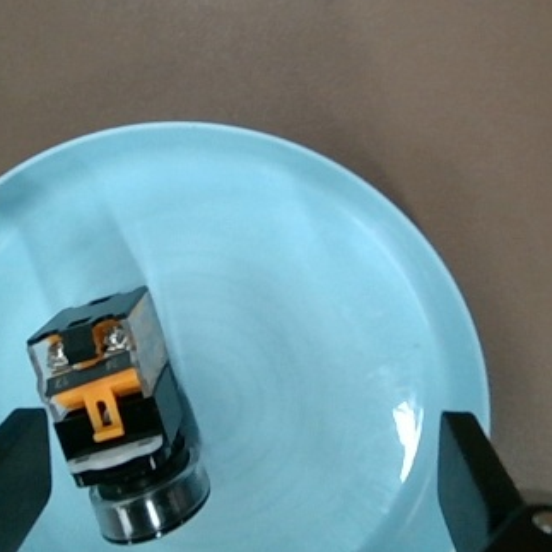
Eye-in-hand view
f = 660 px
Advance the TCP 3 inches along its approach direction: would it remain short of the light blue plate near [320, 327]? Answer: No.
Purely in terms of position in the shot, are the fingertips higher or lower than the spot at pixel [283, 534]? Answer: Higher.
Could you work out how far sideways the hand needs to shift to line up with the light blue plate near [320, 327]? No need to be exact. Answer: 0.02 metres to the right.
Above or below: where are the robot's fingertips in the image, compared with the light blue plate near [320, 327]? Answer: Below.
